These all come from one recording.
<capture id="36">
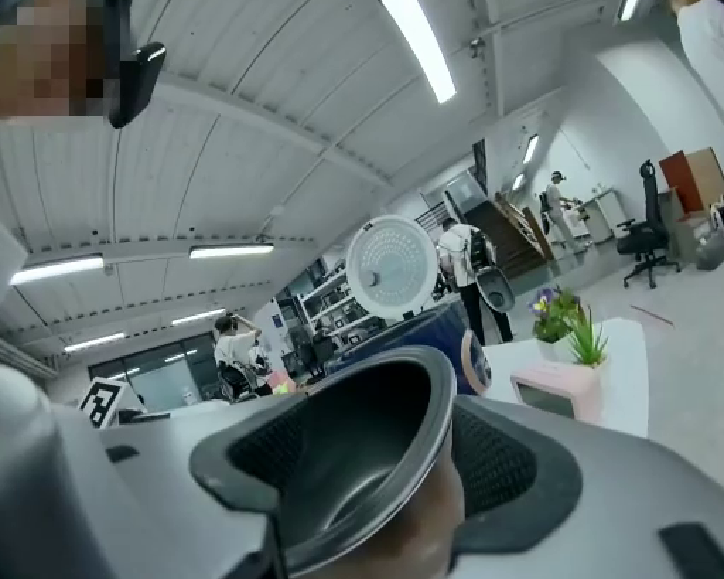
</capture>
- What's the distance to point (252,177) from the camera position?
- The camera is separated from point (252,177) by 2.07 metres.
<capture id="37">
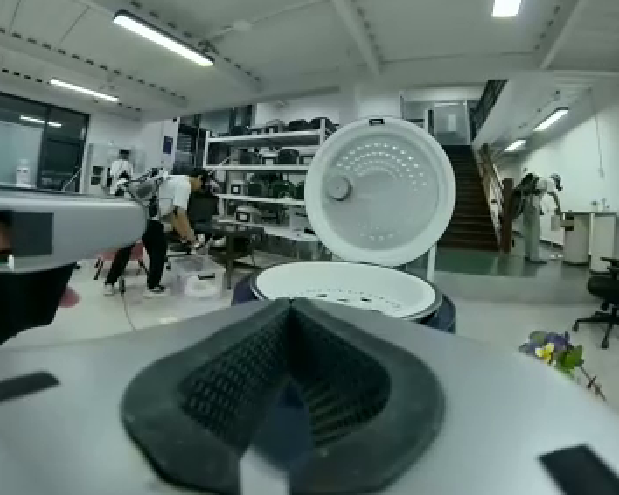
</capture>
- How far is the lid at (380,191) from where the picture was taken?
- From where the picture was taken, the lid at (380,191) is about 0.45 metres away.
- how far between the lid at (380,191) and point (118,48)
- The actual distance between the lid at (380,191) and point (118,48) is close to 3.94 metres.
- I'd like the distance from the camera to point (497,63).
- The camera is separated from point (497,63) by 2.21 metres.
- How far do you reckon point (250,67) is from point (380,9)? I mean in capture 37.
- The real-world distance between point (250,67) and point (380,9) is approximately 1.99 metres.
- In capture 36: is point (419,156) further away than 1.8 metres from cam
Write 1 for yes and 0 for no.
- 1
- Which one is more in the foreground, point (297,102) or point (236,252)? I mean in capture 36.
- From the camera's viewpoint, the closer of point (297,102) and point (236,252) is point (297,102).
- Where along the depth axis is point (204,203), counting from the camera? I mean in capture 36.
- The estimated depth of point (204,203) from the camera is 2.01 metres.
